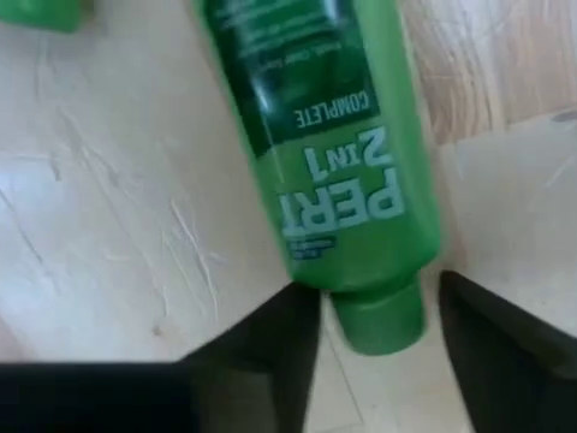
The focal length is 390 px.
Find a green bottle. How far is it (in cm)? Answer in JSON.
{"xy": [310, 53], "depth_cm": 6.8}
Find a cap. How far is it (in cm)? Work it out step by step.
Pixel: (380, 313)
Opposite edges: (341, 328), (423, 311)
Apparent span = √((423 - 341)² + (328 - 311)²) = 84 px
True span ≈ 2.0 cm
Distance = focal length × true span / apparent span = 390 × 2.0 / 84 = 9.3 cm
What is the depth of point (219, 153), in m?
0.092
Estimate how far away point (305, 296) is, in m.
0.086
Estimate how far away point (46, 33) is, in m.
0.085
